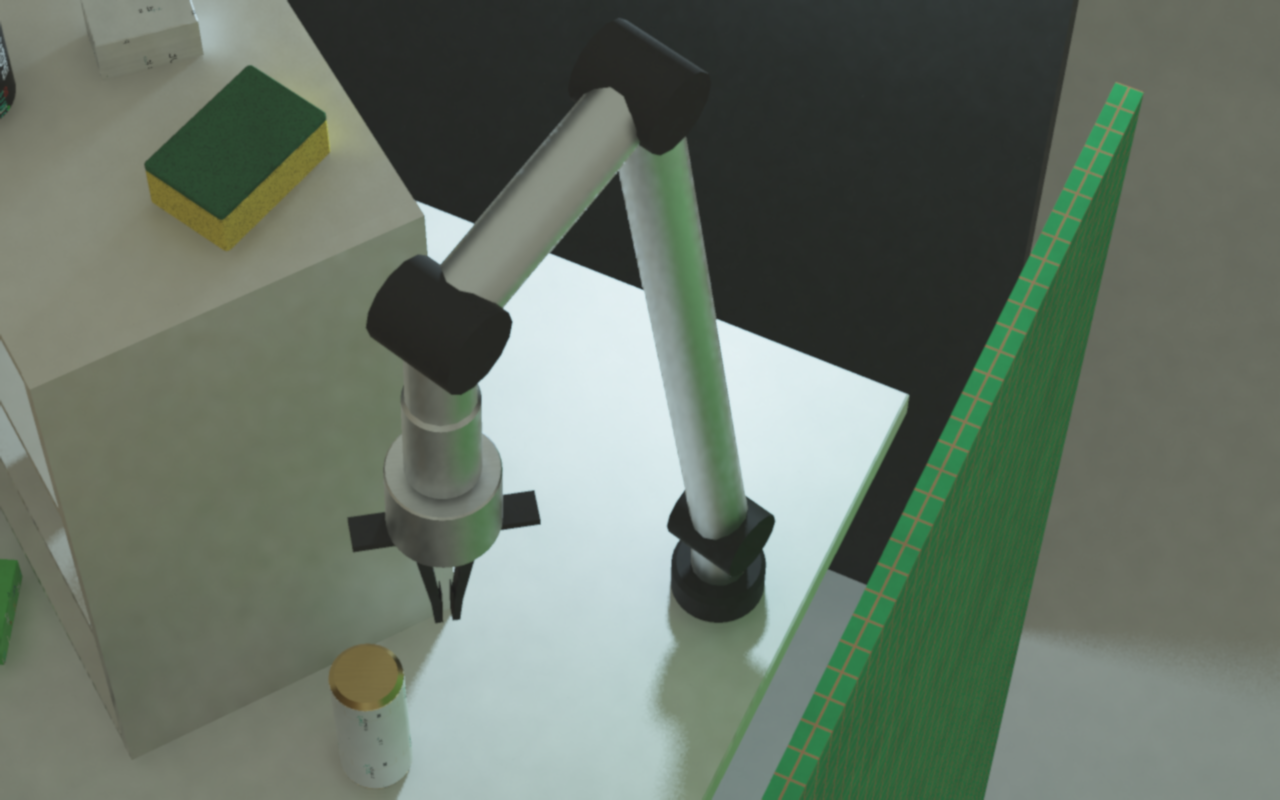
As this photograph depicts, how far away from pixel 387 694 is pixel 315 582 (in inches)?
4.23

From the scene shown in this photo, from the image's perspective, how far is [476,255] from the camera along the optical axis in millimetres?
1803

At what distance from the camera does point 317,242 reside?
2055mm

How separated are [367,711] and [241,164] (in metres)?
0.455

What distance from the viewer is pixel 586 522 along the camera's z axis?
2.536 m

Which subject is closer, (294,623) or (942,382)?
(294,623)

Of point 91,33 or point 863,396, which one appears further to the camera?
point 863,396

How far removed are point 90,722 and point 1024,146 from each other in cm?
90.2

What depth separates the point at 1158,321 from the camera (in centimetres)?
362.0

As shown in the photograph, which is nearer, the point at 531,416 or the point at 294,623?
the point at 294,623

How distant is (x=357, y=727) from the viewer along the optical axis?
91.63 inches

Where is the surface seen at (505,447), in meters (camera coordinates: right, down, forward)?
(-0.105, 0.037, 2.571)

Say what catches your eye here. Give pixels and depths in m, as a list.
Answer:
- sponge (237, 157): 2.039 m

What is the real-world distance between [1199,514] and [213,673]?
142.7 cm

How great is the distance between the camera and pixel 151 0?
2.111 meters

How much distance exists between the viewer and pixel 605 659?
2.473 m

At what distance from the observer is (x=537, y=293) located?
2649 millimetres

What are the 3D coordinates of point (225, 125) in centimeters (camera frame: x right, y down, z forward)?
(-25.8, -17.1, 205.2)
